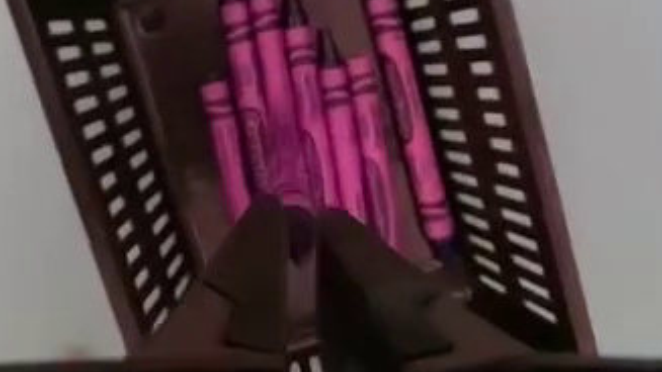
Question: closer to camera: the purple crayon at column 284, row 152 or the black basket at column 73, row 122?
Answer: The black basket is nearer the lens.

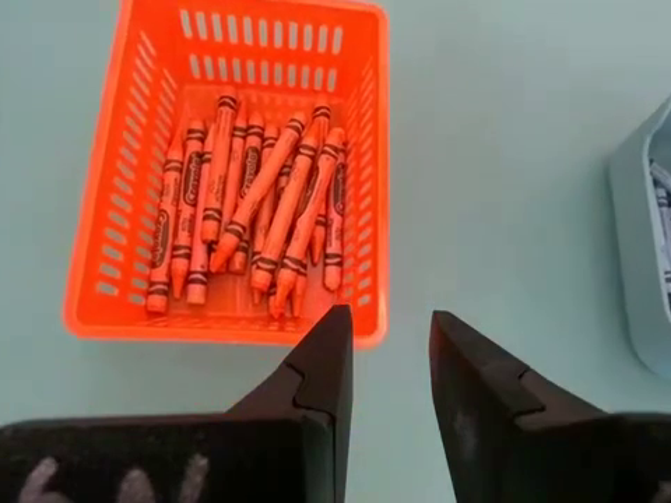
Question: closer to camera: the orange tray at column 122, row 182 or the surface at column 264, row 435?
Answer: The surface at column 264, row 435 is nearer the lens.

